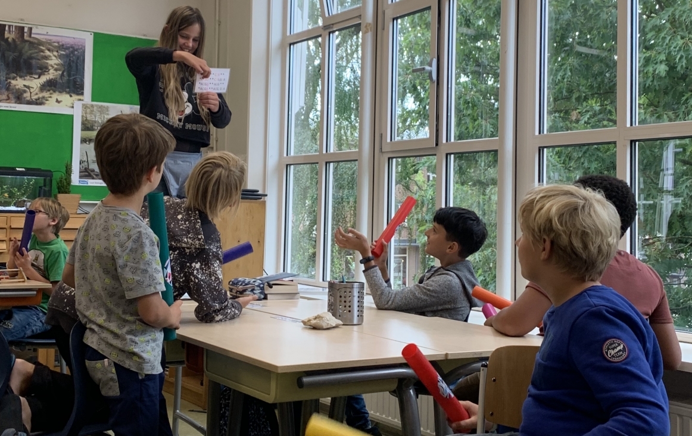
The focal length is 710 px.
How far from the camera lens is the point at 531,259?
133cm

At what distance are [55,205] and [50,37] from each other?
6.20 ft

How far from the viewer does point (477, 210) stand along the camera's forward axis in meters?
3.45

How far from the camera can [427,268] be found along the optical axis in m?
3.78

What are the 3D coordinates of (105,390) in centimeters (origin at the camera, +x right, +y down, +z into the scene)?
(-61, 44, 181)

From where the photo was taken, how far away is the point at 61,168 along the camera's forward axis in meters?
5.15

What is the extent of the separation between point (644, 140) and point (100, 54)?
13.1ft

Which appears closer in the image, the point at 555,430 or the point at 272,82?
the point at 555,430

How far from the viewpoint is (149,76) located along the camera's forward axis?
333cm

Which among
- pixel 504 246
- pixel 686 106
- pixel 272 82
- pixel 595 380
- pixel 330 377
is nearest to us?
pixel 595 380

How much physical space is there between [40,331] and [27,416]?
1.60m

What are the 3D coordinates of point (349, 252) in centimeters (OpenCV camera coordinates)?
(2, 21, 437)

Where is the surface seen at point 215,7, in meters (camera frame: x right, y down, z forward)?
(-0.98, -1.59, 5.35)

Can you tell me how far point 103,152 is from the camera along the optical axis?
6.07 feet

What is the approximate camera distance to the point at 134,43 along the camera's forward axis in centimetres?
534

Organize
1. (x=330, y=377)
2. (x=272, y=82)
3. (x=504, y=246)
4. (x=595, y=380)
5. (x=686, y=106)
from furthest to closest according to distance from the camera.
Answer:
(x=272, y=82)
(x=504, y=246)
(x=686, y=106)
(x=330, y=377)
(x=595, y=380)

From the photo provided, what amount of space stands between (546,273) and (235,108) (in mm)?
4036

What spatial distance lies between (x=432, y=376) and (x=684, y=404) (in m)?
1.44

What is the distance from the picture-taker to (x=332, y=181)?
4.54m

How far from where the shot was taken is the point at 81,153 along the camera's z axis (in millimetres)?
5207

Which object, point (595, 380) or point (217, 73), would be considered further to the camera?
point (217, 73)

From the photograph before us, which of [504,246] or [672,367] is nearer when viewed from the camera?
[672,367]

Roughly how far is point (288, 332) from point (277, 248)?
2893 mm
